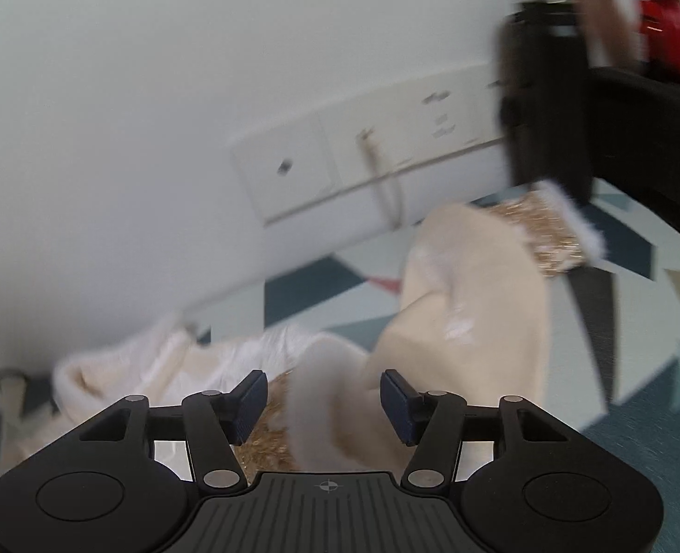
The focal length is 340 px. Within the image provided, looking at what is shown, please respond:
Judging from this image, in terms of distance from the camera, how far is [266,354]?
0.245 metres

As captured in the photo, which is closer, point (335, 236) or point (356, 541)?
point (356, 541)

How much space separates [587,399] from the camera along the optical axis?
173 mm

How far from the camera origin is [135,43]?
22.2 centimetres

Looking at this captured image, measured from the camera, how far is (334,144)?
32.7cm

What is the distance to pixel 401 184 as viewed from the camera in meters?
0.364

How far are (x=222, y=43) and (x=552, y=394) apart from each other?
379mm

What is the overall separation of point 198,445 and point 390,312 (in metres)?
0.238

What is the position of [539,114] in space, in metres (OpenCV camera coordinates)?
(0.204, -0.167, 0.284)

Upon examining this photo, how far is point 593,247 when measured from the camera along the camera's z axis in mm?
244

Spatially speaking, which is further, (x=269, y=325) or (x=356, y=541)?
(x=269, y=325)

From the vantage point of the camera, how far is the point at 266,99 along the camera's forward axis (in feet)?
0.948

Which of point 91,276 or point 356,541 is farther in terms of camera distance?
point 91,276

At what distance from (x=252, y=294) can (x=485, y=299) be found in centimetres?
24.1

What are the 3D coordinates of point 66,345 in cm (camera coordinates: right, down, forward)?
(-38.1, 9.2, 36.8)

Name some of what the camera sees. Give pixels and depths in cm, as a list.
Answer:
- wall socket panel (355, 166): 34.3 cm

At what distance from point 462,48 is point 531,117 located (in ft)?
0.334

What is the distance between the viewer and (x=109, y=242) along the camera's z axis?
321 mm
